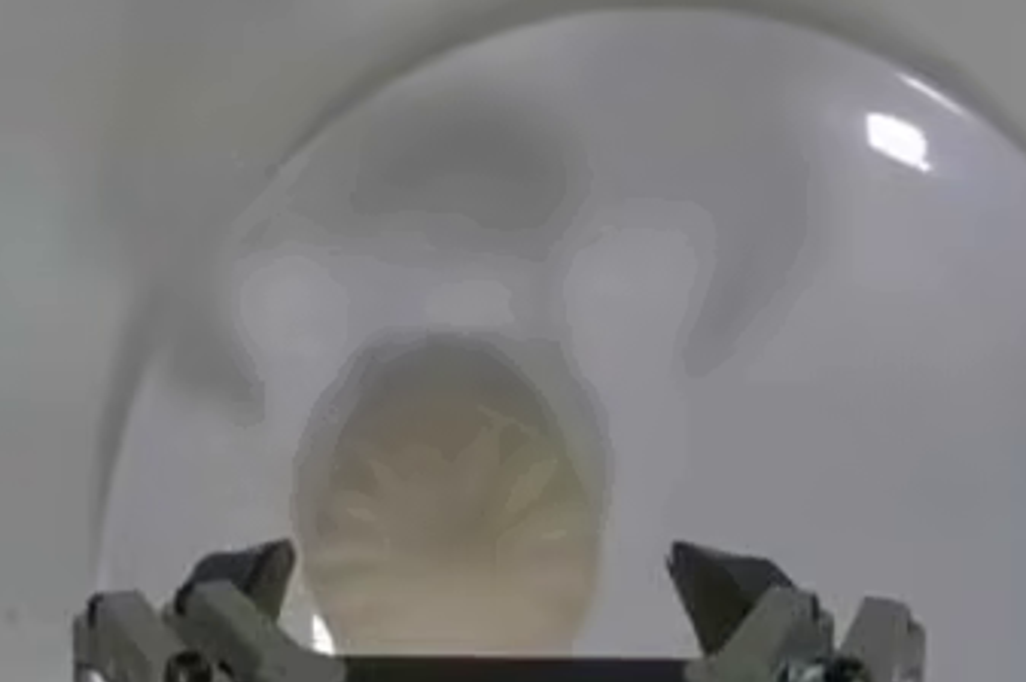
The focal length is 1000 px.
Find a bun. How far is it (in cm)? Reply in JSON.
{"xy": [455, 497], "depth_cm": 28.4}
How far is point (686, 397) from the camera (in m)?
0.293
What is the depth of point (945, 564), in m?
0.303
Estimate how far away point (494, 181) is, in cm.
28.0
